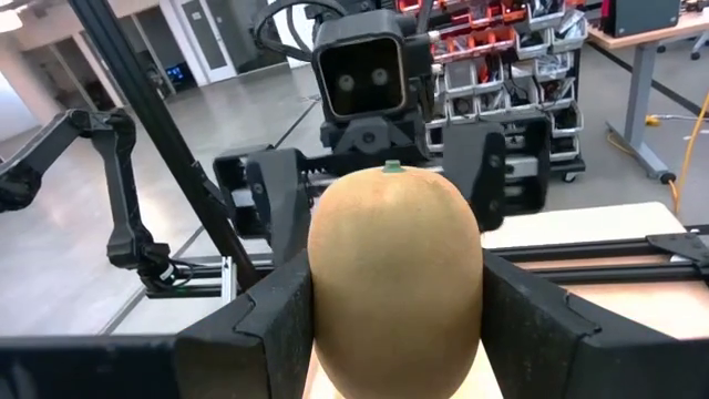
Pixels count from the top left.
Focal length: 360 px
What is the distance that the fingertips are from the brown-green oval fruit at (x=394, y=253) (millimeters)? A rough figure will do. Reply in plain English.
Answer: Looks like 29 millimetres.
